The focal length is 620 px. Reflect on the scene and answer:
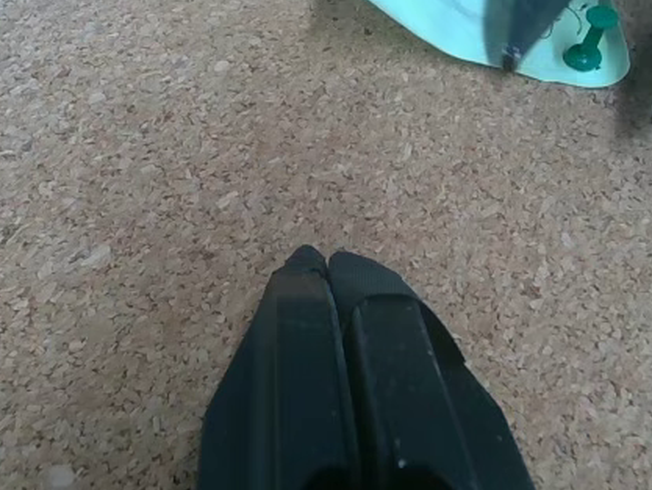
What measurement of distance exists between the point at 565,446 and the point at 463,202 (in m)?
0.046

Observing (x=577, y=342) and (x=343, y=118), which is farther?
(x=343, y=118)

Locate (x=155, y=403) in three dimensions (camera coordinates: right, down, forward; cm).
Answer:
(-2.6, 2.4, 9.2)

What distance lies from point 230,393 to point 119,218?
0.169 feet

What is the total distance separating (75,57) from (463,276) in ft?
0.304

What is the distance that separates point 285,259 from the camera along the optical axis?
108 mm

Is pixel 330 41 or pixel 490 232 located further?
pixel 330 41

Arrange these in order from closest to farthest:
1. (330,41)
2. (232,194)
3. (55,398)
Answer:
(55,398) → (232,194) → (330,41)

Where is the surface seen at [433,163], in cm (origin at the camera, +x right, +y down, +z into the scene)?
(2.1, -1.6, 12.4)

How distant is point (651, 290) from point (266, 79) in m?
0.085

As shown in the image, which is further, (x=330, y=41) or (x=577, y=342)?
(x=330, y=41)

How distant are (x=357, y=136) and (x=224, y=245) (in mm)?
37

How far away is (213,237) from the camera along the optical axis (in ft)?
0.356

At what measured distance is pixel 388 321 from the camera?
0.076m

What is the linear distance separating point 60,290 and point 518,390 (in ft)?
0.249

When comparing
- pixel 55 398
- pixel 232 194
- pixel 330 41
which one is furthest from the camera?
pixel 330 41

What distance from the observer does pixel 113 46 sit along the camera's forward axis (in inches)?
5.16

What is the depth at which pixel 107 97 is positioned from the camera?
123 mm

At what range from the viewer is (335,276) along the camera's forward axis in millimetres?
93

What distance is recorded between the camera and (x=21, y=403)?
0.089m

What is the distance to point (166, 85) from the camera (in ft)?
0.416

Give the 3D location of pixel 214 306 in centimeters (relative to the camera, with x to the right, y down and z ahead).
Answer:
(-1.8, 1.0, 10.2)

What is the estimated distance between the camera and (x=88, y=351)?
9.5 cm
